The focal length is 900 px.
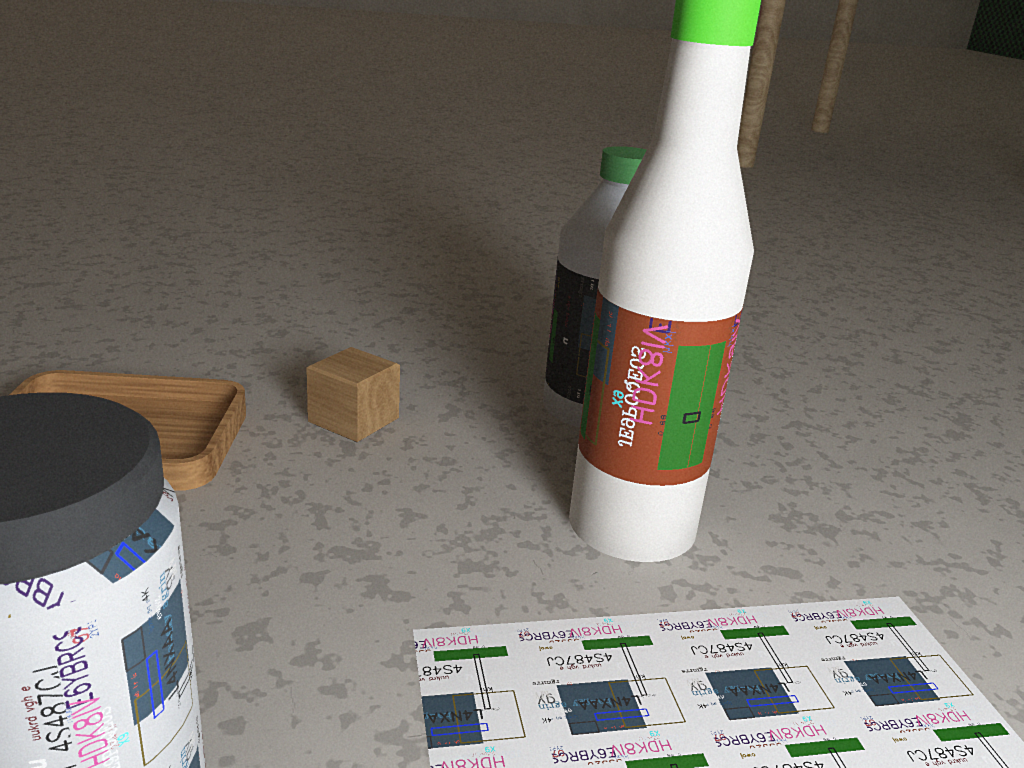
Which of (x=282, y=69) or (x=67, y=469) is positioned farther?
(x=282, y=69)

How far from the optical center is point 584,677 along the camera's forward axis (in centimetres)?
33.2

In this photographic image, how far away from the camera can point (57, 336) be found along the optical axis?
55.9 centimetres

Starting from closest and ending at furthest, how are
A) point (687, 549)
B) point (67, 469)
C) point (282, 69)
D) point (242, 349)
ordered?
point (67, 469) < point (687, 549) < point (242, 349) < point (282, 69)

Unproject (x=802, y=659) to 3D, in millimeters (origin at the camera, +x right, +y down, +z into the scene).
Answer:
(113, 107, 350)

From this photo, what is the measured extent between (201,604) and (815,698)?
0.236 m

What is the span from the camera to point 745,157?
116.8cm

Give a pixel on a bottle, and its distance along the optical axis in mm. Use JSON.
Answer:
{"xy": [669, 302], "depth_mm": 345}

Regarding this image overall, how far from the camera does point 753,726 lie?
31.7 cm

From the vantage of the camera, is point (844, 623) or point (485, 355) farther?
point (485, 355)

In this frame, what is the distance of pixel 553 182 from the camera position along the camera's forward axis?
1.019 m

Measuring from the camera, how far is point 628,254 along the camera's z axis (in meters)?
0.346

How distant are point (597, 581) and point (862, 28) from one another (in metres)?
3.507

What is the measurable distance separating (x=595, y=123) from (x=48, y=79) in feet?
2.724

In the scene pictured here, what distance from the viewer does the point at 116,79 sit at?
1.406 m

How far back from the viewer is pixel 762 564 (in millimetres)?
403

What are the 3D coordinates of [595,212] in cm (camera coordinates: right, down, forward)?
(4.3, -8.9, 46.6)

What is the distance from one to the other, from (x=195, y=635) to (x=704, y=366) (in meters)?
0.221
